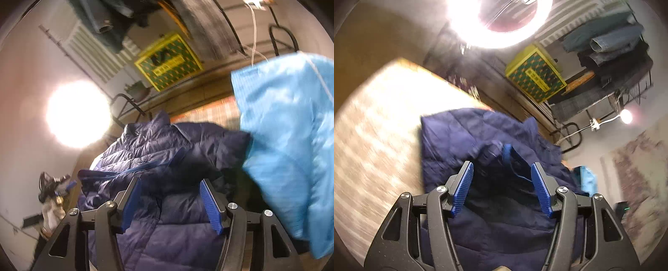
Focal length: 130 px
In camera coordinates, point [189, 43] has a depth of 23.5 in.
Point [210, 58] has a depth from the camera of 20.5 in.
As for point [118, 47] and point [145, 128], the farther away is point [118, 47].
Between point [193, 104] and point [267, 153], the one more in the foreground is point [267, 153].
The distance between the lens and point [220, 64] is 25.8 in.
